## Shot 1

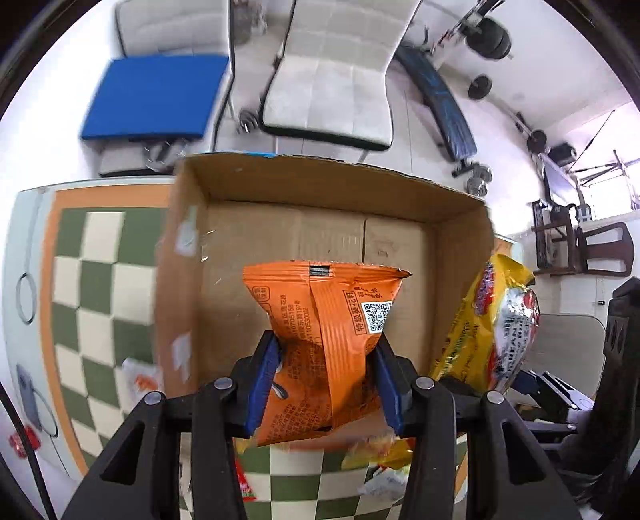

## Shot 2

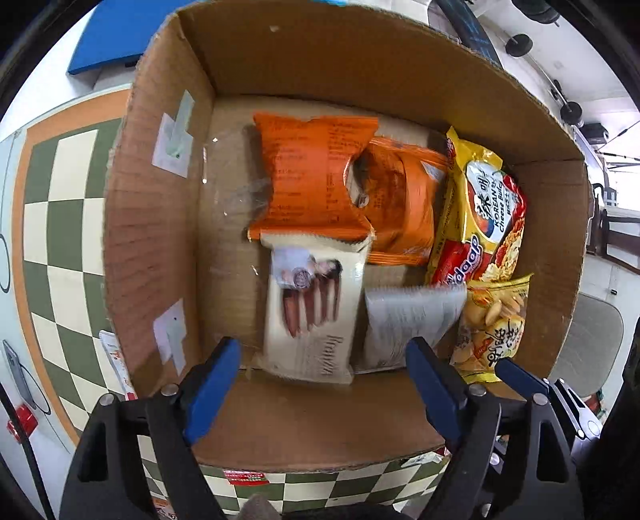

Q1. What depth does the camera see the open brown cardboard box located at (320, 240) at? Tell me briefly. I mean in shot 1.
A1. Somewhere near 302 mm.

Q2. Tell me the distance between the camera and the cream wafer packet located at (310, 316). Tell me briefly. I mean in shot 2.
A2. I'd say 169 mm.

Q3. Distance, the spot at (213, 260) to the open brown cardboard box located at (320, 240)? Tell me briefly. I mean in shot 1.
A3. Best guess: 133 mm.

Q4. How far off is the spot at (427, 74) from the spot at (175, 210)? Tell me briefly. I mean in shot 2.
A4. approx 180 mm

